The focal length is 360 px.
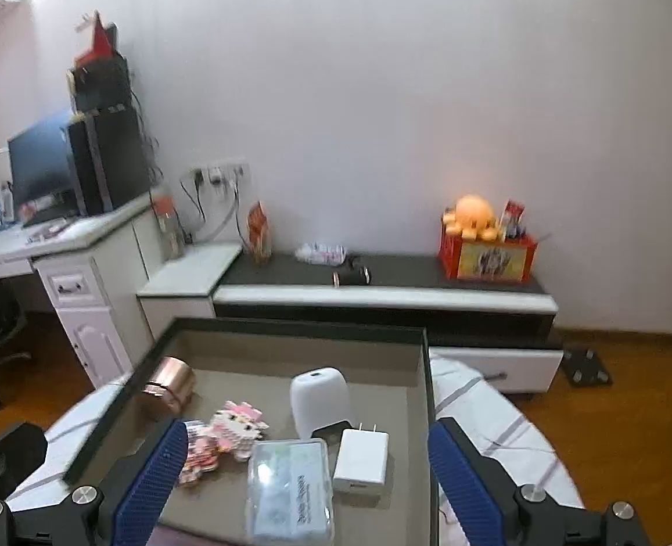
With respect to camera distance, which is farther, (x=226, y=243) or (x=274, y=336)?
(x=226, y=243)

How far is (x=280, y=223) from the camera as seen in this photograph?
1421 millimetres

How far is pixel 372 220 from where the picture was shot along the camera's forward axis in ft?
4.562

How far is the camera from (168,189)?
4.496ft

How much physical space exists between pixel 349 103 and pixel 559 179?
875 mm

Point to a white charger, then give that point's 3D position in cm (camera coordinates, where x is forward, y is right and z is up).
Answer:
[362, 459], at (25.2, 2.3, -14.4)

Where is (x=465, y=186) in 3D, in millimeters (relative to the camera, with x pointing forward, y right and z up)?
(1293, 497, 342)

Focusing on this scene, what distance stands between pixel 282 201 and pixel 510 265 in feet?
2.904

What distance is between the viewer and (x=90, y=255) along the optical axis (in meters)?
0.916

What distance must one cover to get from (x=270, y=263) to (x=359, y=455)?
3.766 ft

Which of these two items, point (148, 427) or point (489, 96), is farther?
point (489, 96)

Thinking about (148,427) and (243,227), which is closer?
(148,427)

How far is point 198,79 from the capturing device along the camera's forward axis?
3.823 feet

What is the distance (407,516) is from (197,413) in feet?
0.738

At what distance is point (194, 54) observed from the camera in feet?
3.657

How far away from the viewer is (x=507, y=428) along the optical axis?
0.295 m

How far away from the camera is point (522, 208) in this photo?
49.56 inches

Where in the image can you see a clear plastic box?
(293, 490)

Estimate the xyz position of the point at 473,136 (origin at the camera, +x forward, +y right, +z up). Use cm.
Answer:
(120.5, 51.1, 52.0)
